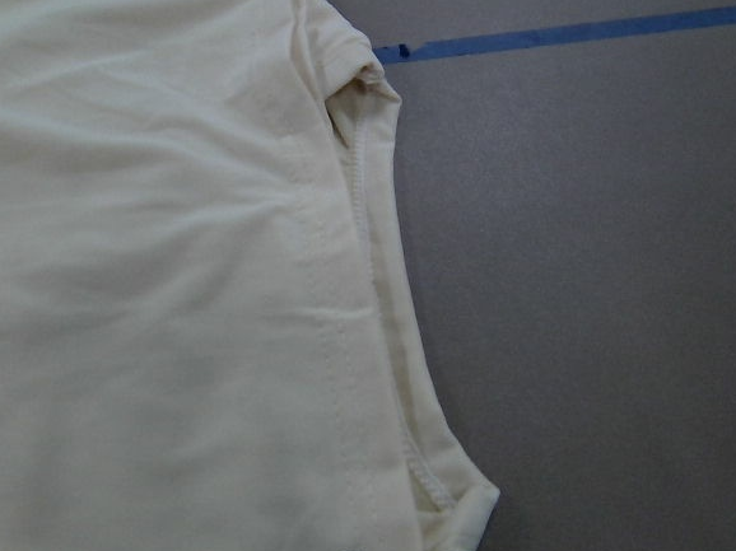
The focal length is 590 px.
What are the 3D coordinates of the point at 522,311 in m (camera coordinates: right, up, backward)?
(0.051, -0.012, -0.196)

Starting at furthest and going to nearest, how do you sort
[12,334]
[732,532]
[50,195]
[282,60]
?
[282,60]
[50,195]
[12,334]
[732,532]

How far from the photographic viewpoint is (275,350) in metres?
0.18

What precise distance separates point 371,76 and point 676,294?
13.4 centimetres

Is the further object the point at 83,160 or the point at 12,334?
the point at 83,160

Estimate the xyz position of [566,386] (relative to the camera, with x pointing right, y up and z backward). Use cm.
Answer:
(6.1, -3.4, -18.4)

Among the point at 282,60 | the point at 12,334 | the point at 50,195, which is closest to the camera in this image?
the point at 12,334

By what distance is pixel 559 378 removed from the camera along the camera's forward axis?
18.5cm

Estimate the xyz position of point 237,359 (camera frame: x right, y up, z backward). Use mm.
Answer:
(-41, -26, -184)

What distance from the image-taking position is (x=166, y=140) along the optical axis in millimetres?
219

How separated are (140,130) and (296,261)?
8.3cm

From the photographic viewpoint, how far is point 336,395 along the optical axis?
0.581ft

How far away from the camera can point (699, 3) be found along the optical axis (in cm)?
25.8

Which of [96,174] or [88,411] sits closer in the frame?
[88,411]

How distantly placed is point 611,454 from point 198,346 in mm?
130

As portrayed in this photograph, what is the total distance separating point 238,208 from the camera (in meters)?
0.21

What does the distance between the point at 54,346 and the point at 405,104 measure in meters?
0.16

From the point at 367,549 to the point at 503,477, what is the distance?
0.04m

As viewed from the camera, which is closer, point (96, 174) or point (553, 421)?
point (553, 421)

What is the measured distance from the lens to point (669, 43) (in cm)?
24.7

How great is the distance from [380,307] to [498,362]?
0.04 m

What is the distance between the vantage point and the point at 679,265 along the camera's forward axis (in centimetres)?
20.1

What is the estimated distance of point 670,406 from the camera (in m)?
0.18
